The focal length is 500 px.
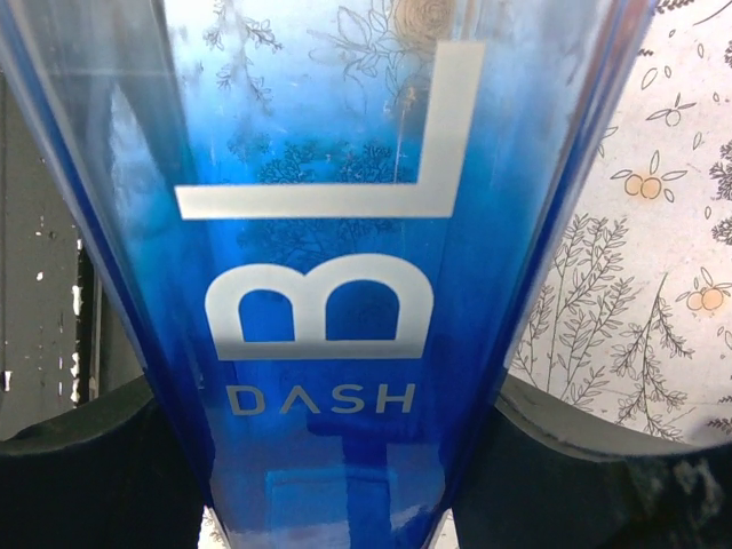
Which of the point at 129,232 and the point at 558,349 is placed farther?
the point at 558,349

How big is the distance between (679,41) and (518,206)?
0.221 metres

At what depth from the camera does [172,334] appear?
6.9 centimetres

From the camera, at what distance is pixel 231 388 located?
3.04 inches

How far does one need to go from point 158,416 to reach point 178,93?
2.28 inches

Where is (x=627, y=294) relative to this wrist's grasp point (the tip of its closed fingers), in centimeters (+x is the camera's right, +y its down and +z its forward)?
(13.4, -1.1, 9.2)

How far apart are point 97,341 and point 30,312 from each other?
37 mm

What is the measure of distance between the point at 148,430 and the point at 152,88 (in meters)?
0.056

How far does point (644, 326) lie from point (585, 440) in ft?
0.658

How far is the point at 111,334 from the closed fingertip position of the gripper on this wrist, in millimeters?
153

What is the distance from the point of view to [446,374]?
7.9 cm

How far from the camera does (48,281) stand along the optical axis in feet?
0.775

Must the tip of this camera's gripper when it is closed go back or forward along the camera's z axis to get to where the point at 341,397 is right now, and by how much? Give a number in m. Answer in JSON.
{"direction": "back", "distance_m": 0.070}

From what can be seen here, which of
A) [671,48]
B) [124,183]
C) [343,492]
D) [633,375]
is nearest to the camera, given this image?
[124,183]

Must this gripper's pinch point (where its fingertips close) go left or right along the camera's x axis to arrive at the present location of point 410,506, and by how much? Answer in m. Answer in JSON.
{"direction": "right", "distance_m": 0.020}

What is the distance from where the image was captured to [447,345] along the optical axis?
7.5 cm

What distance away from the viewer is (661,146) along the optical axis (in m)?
0.230

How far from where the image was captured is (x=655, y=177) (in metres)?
0.233

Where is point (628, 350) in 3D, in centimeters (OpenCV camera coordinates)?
(12.5, 3.7, 24.5)

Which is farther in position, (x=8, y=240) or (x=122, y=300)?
(x=8, y=240)

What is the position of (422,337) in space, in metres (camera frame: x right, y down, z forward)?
(0.008, 0.009, 0.073)

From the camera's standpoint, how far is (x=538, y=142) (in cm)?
5.6

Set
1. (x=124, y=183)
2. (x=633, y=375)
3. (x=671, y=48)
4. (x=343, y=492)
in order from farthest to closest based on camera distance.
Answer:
(x=633, y=375) → (x=671, y=48) → (x=343, y=492) → (x=124, y=183)

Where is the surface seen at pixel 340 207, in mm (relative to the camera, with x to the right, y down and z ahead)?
(-3, -8, 58)

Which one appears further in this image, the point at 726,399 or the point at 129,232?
the point at 726,399

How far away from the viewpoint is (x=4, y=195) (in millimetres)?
230

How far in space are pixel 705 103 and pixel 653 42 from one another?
35 millimetres
